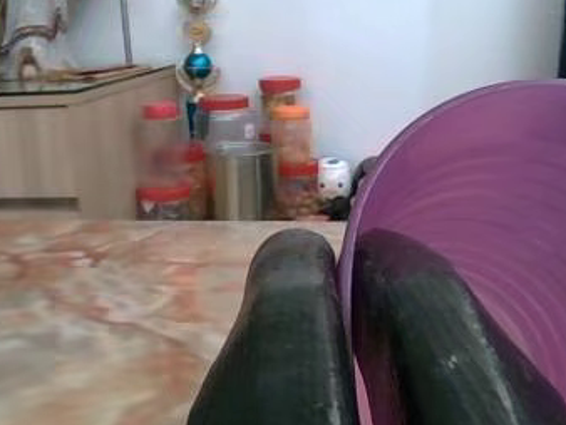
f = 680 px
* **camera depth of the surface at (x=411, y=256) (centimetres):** 8.3
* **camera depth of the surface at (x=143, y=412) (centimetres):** 46.4
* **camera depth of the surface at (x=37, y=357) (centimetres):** 54.3
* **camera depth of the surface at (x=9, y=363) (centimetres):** 53.1
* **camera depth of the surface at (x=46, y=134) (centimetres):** 102.0
